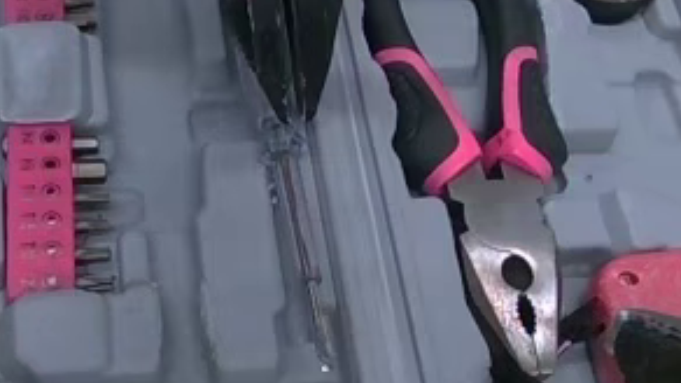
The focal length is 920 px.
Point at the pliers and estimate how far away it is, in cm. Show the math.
Pixel: (495, 178)
Opposite edges: (404, 174), (561, 135)
Size in pixels = sqrt((561 - 404)**2 + (174 - 135)**2) = 162 px
Actual size ~ 4.6 cm
Depth = focal length * actual size / size in pixels = 920 * 4.6 / 162 = 26.1 cm
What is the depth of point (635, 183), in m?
0.256
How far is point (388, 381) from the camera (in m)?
0.213
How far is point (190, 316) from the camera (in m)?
0.223
